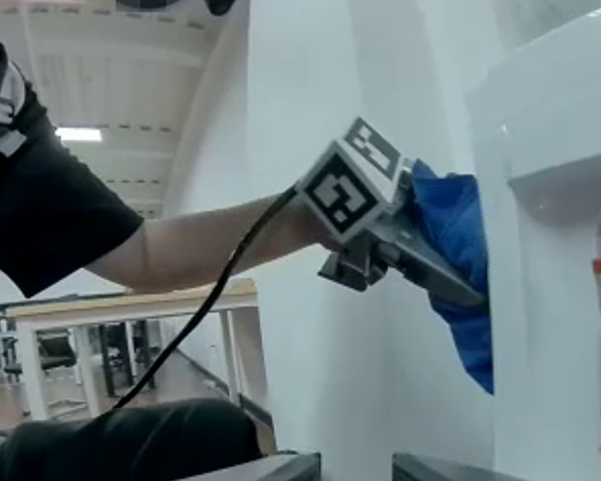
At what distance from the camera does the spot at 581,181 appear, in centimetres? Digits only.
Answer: 15.9
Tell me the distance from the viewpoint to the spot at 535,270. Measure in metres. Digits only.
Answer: 0.184
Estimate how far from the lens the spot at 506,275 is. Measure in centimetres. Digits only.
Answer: 19.2
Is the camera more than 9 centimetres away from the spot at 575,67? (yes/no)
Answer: Yes
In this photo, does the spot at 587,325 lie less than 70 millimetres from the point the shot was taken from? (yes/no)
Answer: No
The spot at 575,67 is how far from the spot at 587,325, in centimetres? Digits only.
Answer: 18.3
